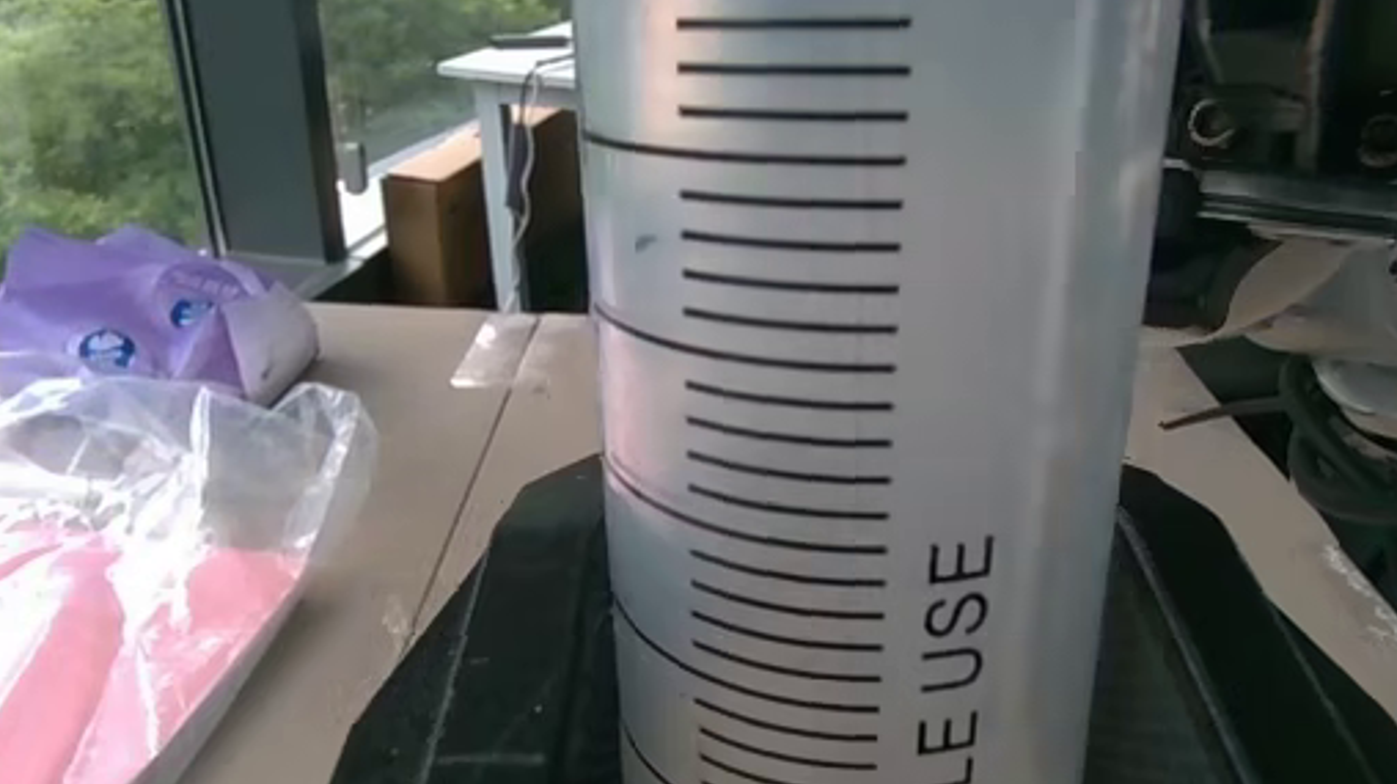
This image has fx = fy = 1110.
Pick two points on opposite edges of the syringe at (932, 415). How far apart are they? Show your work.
True size ≈ 3.0 cm
Endpoints: (606, 415), (1126, 415)
Size in pixels = 1126 - 606 = 520 px
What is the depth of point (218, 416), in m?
0.434
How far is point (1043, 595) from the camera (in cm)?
6.3
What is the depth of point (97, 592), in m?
0.355
